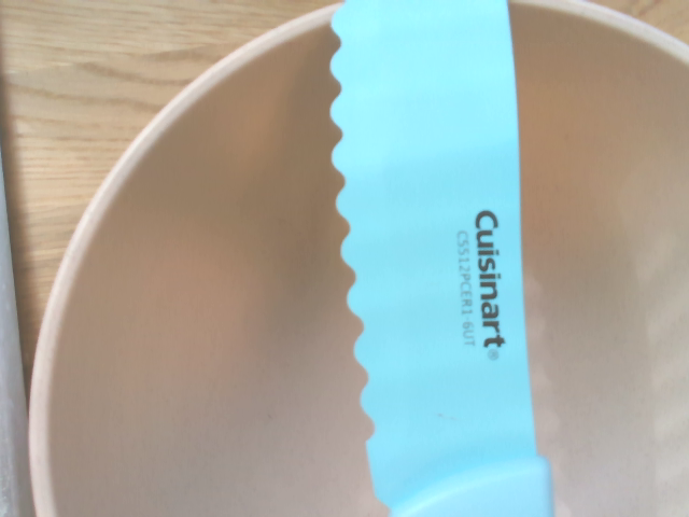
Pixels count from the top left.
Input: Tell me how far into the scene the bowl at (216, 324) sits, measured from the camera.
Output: 186 mm
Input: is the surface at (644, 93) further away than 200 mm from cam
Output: no
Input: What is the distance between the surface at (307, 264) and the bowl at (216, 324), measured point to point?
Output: 34 mm
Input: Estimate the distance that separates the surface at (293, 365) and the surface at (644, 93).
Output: 125 mm
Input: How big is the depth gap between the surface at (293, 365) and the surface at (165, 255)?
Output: 44 mm
